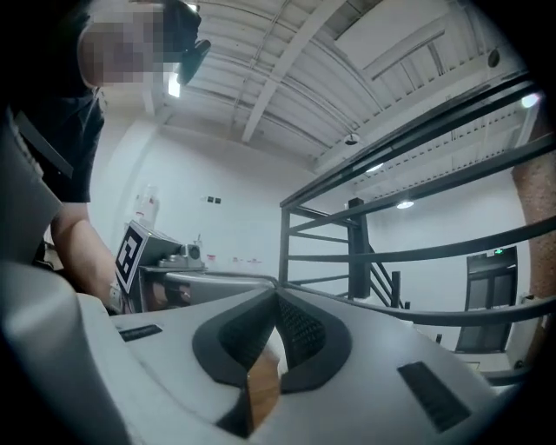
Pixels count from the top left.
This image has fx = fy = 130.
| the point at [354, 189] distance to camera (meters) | 4.3 |
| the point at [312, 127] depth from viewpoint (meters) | 2.5 |
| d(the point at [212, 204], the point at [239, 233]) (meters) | 0.7 |
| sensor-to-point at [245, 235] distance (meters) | 2.3 |
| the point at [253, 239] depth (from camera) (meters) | 2.3 |
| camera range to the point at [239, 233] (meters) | 2.3 |
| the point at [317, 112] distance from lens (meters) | 2.2 |
